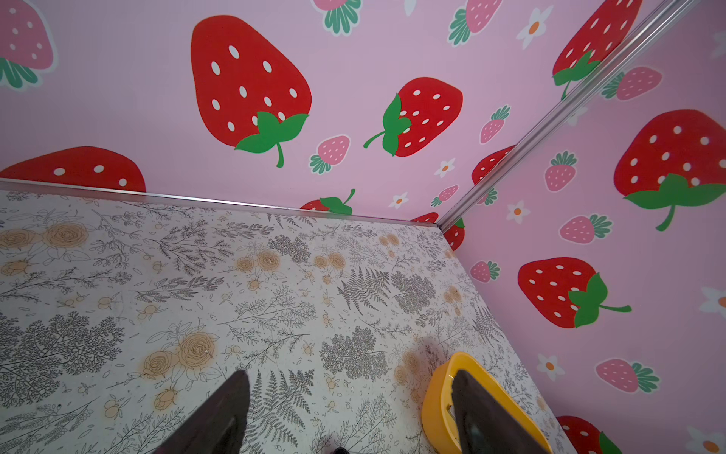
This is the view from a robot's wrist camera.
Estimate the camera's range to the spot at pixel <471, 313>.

approx. 685 mm

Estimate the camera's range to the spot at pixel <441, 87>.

approx. 498 mm

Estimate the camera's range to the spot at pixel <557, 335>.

approx. 668 mm

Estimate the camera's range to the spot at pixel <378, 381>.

approx. 436 mm

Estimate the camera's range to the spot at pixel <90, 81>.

approx. 309 mm

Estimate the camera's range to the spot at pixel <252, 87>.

approx. 379 mm

